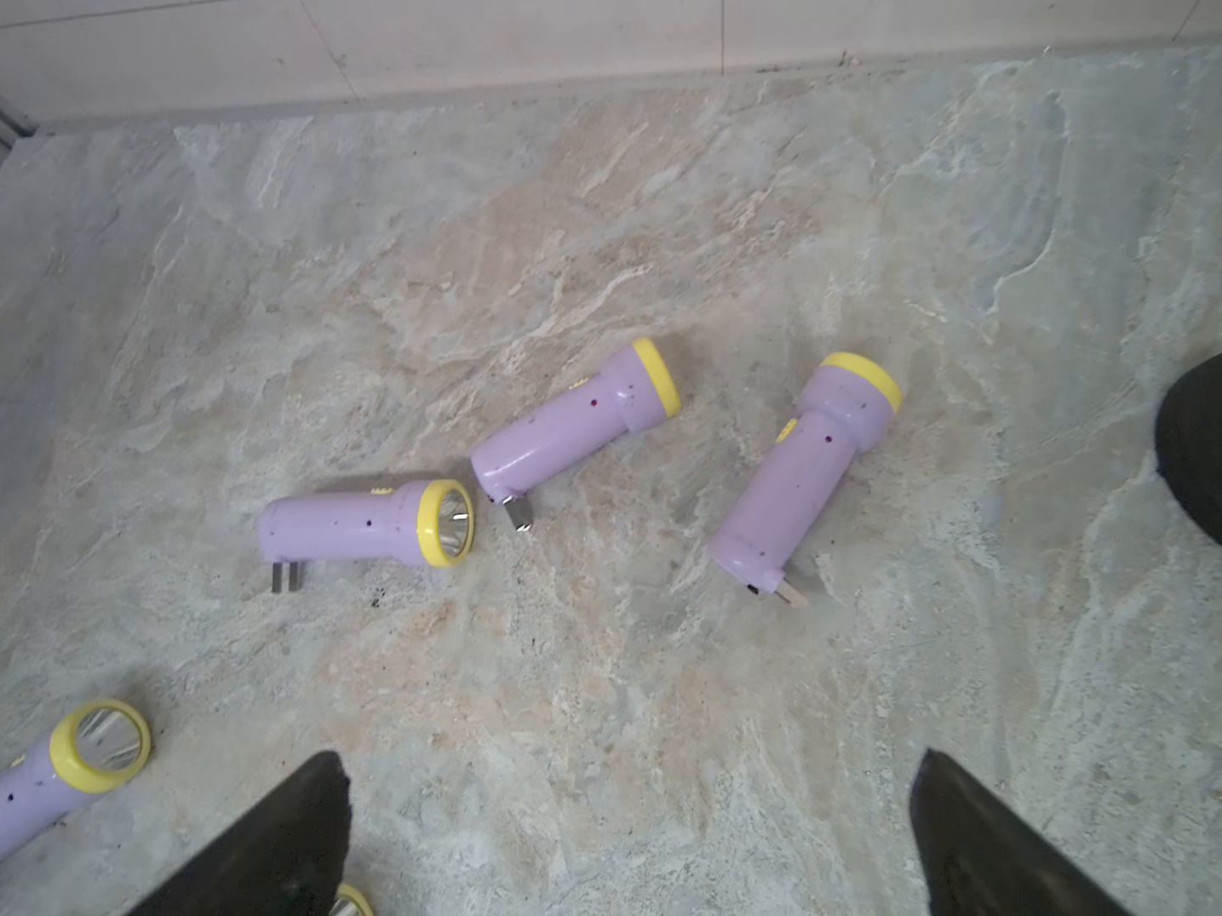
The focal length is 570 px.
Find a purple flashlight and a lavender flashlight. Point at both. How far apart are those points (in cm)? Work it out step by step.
Purple flashlight: pixel (410, 523), depth ≈ 30.8 cm
Lavender flashlight: pixel (847, 403), depth ≈ 29.1 cm
Gap across the image ≈ 23.6 cm
Depth gap = 30.8 - 29.1 = 1.7 cm
Total distance = √(gap across the image² + depth gap²) = √(23.6² + 1.7²) = 23.7 cm
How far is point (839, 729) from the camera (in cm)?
27.9
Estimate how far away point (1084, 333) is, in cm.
32.8
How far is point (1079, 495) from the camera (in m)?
0.297
